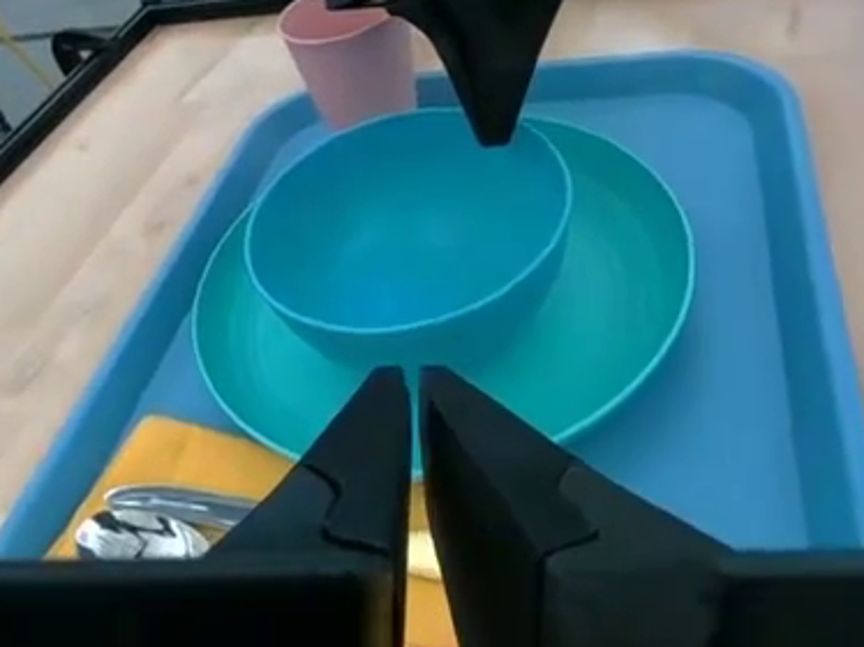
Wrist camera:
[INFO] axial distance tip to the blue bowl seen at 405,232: 28.9 centimetres.
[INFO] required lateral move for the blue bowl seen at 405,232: Right.
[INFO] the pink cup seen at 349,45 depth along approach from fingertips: 35.7 centimetres.
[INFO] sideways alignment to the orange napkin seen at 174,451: Left by 8.9 centimetres.
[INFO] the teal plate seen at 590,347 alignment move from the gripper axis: Right by 11.2 centimetres, then down by 10.5 centimetres.
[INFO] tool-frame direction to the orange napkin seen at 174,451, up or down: Down.
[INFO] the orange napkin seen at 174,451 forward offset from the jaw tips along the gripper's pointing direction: 22.0 centimetres.
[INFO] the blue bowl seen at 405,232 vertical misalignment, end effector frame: Down by 6.8 centimetres.
